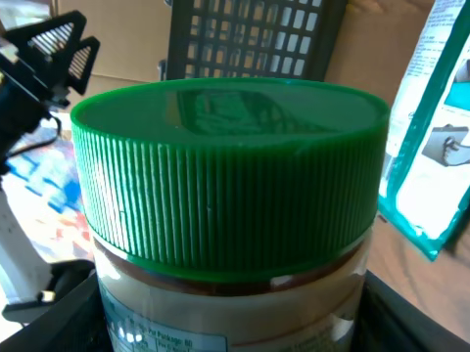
Question: Which way would a fan aimed from the green packet at pixel <434, 184> at the green lid push the air, left or right as seen by the camera?
Answer: Left

Question: After a 90-degree counterclockwise rotation of the image, is the green lid positioned above or below the green packet at pixel <434, 184>?
Answer: Below

